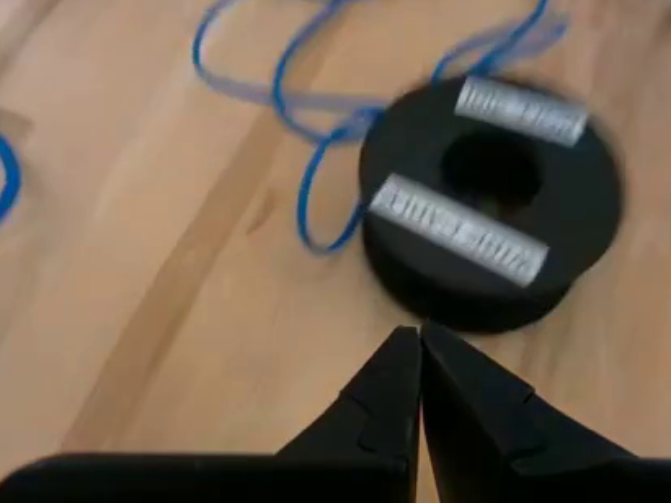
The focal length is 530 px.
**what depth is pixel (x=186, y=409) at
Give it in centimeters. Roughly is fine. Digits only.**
15

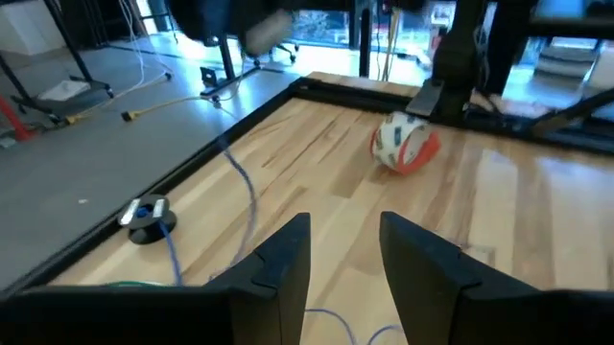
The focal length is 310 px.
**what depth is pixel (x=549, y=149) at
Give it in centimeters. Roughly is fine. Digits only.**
53

